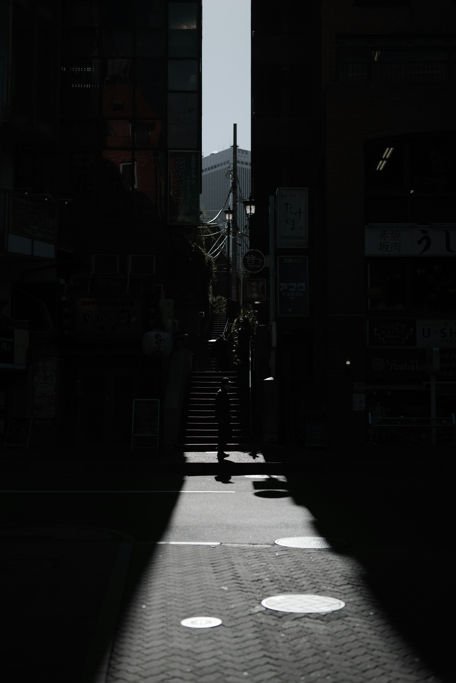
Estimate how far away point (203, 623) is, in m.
4.926
